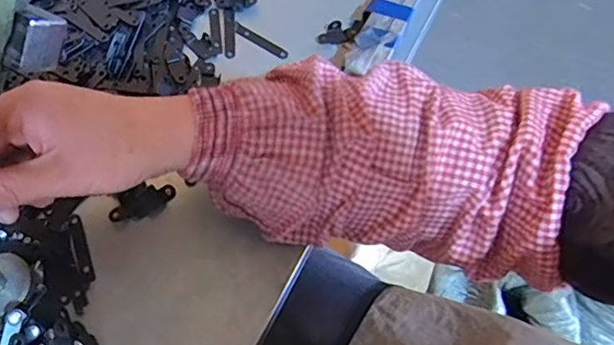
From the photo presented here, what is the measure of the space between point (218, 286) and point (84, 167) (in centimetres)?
12.2

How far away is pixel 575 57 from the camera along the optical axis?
176.6 centimetres

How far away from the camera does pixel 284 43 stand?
0.44 metres

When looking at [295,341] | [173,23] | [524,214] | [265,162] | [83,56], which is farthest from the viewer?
[295,341]

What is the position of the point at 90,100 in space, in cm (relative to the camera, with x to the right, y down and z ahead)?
(-11.3, -3.7, 26.8)

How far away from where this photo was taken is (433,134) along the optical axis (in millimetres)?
328

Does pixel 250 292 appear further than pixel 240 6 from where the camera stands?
No

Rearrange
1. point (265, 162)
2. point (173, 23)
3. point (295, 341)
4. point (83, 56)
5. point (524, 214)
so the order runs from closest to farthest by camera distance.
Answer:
point (265, 162) < point (524, 214) < point (83, 56) < point (173, 23) < point (295, 341)

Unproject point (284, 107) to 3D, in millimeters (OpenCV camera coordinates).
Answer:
(-14, -36, 300)

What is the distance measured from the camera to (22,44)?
0.574ft

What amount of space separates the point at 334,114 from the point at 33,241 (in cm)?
21.2

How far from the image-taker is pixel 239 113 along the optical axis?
11.67 inches

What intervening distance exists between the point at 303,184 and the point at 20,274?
7.25 inches

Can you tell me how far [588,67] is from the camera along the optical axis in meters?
1.78

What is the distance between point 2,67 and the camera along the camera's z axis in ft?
0.59

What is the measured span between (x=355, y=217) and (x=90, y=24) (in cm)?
25.9

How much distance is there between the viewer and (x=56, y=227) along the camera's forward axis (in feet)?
1.14

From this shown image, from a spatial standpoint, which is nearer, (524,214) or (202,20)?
(524,214)

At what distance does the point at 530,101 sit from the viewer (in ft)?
1.16

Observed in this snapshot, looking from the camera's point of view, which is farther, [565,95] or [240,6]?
[240,6]

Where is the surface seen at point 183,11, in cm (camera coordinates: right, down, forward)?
(-10.5, -13.7, 44.3)

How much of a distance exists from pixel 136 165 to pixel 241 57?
0.18 m

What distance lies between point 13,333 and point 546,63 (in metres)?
1.76
